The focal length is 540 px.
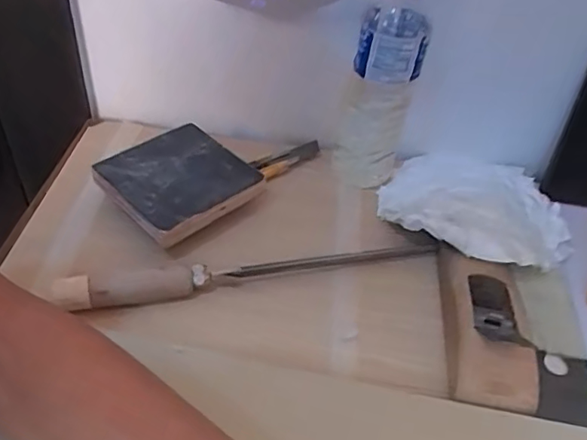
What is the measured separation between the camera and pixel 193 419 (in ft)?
0.975

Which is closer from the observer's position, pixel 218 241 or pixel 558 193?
pixel 218 241

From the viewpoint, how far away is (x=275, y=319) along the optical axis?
1.481 ft

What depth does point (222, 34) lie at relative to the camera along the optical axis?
0.531 m

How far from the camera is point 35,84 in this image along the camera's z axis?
0.566m

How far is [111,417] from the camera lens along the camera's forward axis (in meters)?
0.284

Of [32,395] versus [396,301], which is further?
[396,301]

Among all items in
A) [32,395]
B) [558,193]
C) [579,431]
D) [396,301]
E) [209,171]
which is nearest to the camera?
[32,395]

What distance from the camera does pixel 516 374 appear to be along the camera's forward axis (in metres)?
0.383

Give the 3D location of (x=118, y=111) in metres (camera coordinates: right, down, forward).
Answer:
(-0.204, -0.127, 0.614)

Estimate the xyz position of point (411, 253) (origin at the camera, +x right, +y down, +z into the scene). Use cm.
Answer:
(10.9, 3.1, 51.1)

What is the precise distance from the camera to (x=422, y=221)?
1.591ft

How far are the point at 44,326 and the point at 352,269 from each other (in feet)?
0.921

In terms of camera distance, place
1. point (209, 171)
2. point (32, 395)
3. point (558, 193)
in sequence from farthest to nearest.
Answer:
point (558, 193)
point (209, 171)
point (32, 395)

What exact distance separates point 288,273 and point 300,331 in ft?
0.204

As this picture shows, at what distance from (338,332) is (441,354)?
0.083 meters

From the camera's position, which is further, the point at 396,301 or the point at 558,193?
the point at 558,193

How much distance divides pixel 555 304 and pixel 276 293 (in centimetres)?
23.5

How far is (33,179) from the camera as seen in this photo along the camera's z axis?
0.666 metres

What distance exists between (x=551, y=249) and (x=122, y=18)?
1.481 feet

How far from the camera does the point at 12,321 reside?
0.281m

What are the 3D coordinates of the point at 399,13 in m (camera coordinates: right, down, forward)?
(0.101, -0.198, 0.524)

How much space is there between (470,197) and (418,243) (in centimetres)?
7.8
